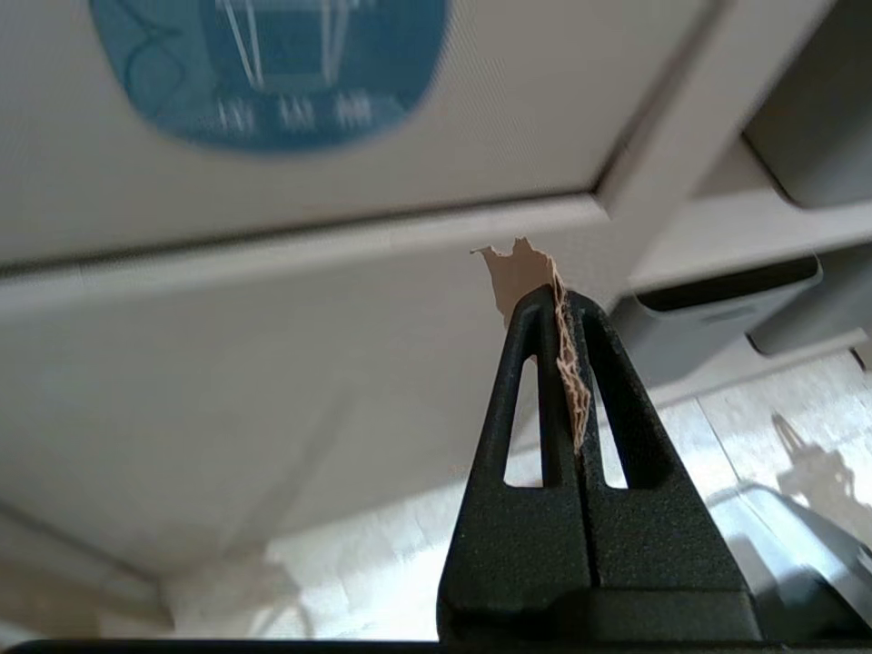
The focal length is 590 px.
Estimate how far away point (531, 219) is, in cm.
30.2
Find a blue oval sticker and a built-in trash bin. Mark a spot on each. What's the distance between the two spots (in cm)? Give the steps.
Blue oval sticker: at (265, 75), depth ≈ 18.2 cm
Built-in trash bin: at (677, 323), depth ≈ 61.3 cm
Offset across the image ≈ 26.2 cm
Depth offset = 61.3 − 18.2 = 43.1 cm
Total distance = √(offset across the image² + depth offset²) = √(26.2² + 43.1²) = 50.4 cm
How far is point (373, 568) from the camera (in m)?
0.713
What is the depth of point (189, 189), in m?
0.216
